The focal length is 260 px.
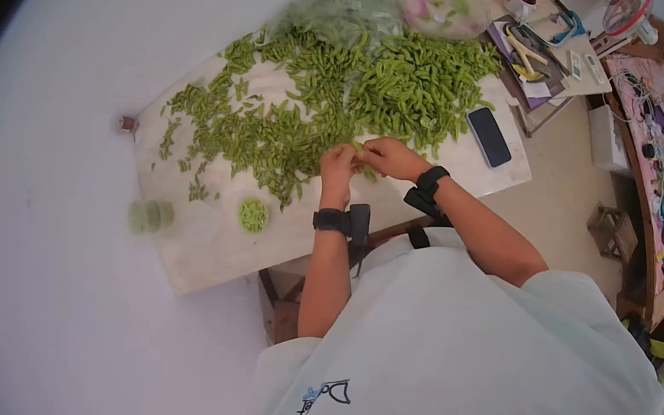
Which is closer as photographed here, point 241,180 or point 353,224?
point 353,224

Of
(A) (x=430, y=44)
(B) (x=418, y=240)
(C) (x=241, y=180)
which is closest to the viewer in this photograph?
(B) (x=418, y=240)

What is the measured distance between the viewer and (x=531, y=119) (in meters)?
1.184

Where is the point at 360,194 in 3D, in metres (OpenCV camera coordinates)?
(0.082, -0.038, 0.756)

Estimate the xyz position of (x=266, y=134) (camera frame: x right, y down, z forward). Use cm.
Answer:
(-17.6, -19.7, 67.1)

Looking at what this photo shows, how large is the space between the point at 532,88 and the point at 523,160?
242 mm

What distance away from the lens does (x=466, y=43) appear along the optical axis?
54.4 centimetres

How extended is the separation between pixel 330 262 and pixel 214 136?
1.795 ft

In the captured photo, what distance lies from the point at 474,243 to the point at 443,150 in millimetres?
334

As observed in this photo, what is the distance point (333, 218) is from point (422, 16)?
2.160ft

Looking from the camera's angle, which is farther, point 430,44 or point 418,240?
point 430,44

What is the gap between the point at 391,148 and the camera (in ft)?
1.421

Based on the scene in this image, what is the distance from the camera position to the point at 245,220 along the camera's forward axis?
67.5 cm

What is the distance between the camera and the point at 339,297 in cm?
38.8

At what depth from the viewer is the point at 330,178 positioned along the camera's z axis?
0.455 meters

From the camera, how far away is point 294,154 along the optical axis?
66.3 centimetres

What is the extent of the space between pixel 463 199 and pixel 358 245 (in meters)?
0.191

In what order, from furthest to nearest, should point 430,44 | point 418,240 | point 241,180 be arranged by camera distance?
1. point 241,180
2. point 430,44
3. point 418,240

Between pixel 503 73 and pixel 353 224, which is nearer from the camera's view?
pixel 353 224

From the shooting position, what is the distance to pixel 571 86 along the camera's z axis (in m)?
0.522

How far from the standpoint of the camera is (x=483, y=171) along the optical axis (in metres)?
0.597

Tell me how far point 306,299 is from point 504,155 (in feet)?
1.931

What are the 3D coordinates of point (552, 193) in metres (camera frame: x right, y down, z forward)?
(1.361, -0.128, 1.208)
